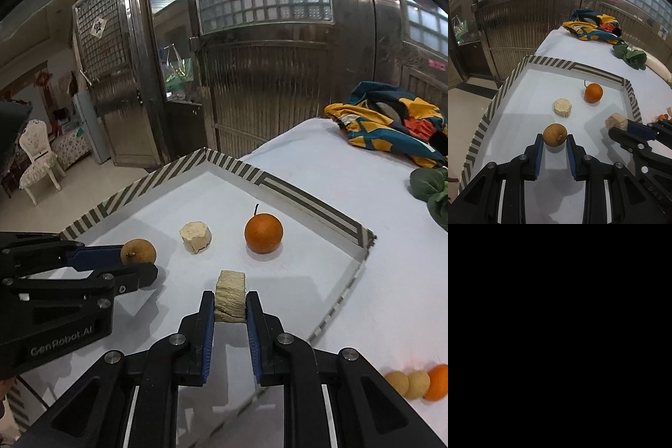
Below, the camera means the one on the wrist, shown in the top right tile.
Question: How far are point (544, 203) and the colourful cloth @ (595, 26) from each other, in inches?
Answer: 21.9 in

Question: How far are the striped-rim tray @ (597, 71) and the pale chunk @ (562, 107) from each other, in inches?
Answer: 4.3 in

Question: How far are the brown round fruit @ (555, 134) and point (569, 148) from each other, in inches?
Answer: 0.8 in

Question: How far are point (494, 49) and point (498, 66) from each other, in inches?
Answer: 8.3 in

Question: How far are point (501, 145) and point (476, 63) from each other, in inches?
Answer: 59.2 in

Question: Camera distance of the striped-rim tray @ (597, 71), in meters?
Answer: About 0.191 m.

